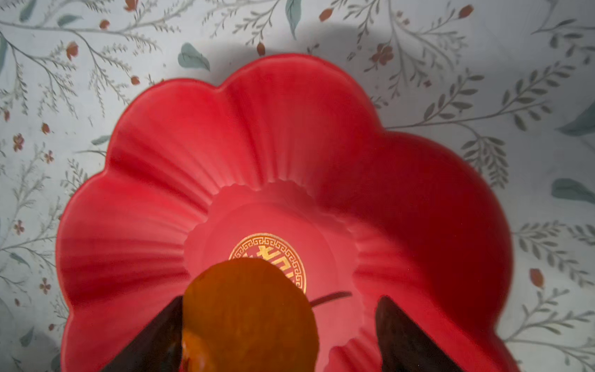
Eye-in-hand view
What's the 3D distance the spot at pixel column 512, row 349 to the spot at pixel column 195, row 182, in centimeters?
21.5 cm
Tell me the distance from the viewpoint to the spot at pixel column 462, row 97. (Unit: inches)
5.8 in
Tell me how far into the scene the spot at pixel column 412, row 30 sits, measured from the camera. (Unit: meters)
0.150 m
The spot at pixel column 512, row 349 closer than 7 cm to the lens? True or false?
False
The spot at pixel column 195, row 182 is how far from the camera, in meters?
0.166 m
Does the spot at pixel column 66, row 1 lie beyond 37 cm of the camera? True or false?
False
